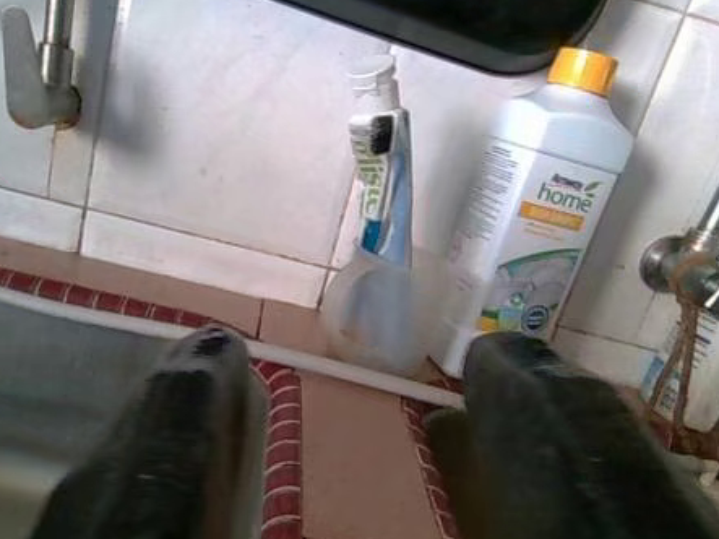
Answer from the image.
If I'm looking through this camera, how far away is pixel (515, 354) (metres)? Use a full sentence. Pixel (515, 354) sits 0.089 m from the camera.
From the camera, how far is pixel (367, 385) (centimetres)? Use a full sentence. In camera coordinates, pixel (367, 385) has a depth of 39.6 cm.
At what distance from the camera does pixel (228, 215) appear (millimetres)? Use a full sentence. From the viewpoint of this photo, pixel (228, 215) is 479 mm away.
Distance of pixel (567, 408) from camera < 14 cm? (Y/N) Y
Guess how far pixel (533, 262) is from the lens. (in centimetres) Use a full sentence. Pixel (533, 262) is at a depth of 42.6 cm.
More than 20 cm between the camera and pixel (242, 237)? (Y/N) Y
